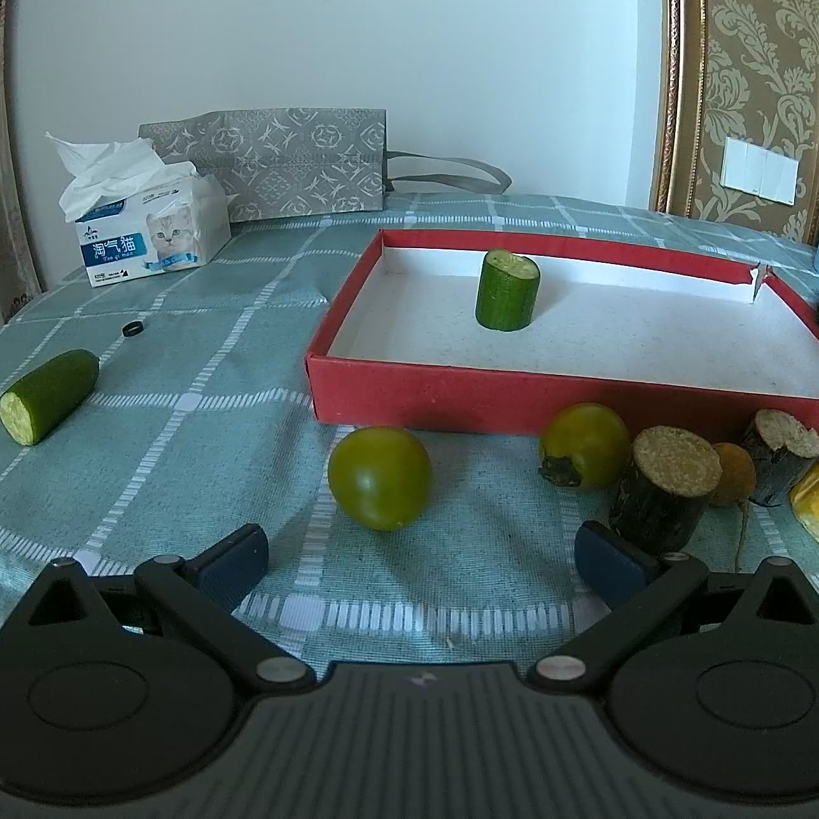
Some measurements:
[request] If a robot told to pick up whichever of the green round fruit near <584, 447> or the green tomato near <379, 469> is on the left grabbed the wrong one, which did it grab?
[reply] the green round fruit
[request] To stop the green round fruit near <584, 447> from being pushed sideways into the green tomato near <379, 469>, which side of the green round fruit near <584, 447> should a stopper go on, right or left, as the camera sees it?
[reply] left
